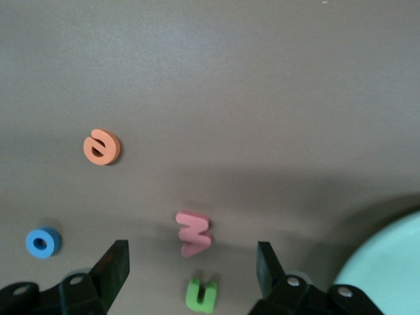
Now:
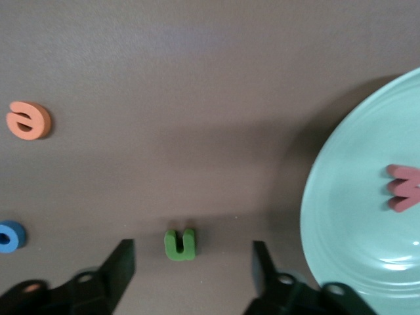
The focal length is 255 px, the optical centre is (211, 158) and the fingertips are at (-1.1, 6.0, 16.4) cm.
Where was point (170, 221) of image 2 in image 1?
[197, 270]
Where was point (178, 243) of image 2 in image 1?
[199, 293]
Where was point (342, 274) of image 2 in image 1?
out of view
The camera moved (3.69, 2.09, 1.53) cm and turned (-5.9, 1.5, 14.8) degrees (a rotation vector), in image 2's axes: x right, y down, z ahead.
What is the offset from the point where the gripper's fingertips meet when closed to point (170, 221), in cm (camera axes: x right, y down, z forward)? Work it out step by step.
In image 1: (197, 270)
Lens distortion: small
With the camera's turn undone = (197, 270) rotated by (5.9, -1.5, -14.8) degrees = (216, 241)
Disparity in x = 216 - 170 = 46 px
Pixels from centre = 216 - 211 = 5 px
Depth = (focal length * move right - pixels from centre * move ahead) / disparity = (255 * 3.69 - 5 * 1.53) / 46 = (940.95 - 7.65) / 46 = 933.3 / 46 = 20.3 cm
Right of the camera = (x - centre x) * depth / focal length = (170 - 211) * 20.3 / 255 = -3.3 cm
Down from the camera = (y - centre y) * depth / focal length = (221 - 158) * 20.3 / 255 = 5.0 cm
Offset = (right, down, depth) - fingertips = (-3.3, 5.0, 20.3) - (-1.1, 6.0, 16.4) = (-2.2, -1.0, 3.9) cm
Would the fingertips close on that exact spot? no
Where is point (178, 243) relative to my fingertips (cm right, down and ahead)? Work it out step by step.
In image 1: (199, 293)
Lens distortion: small
With the camera's turn undone = (199, 293) rotated by (5.9, -1.5, -14.8) degrees = (223, 261)
Disparity in x = 223 - 178 = 45 px
Pixels from centre = 223 - 211 = 12 px
Depth = (focal length * move right - pixels from centre * move ahead) / disparity = (255 * 3.69 - 12 * 1.53) / 45 = (940.95 - 18.36) / 45 = 922.59 / 45 = 20.5 cm
Right of the camera = (x - centre x) * depth / focal length = (178 - 211) * 20.5 / 255 = -2.7 cm
Down from the camera = (y - centre y) * depth / focal length = (243 - 158) * 20.5 / 255 = 6.8 cm
Offset = (right, down, depth) - fingertips = (-2.7, 6.8, 20.5) - (-1.1, 6.0, 16.4) = (-1.6, 0.8, 4.1) cm
Would the fingertips close on that exact spot? no
